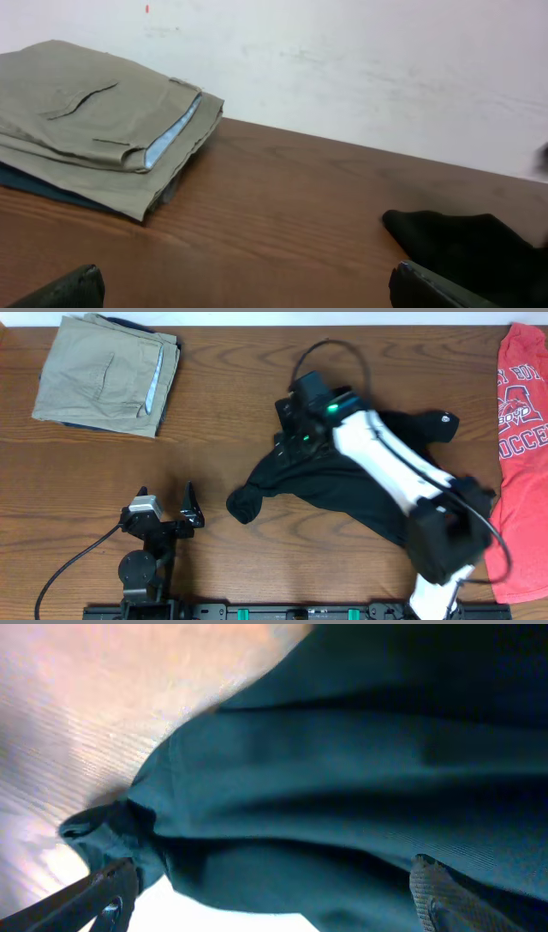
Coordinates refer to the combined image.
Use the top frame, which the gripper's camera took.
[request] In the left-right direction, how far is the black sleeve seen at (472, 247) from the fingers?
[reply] right 299 mm
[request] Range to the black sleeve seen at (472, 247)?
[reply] 403 mm
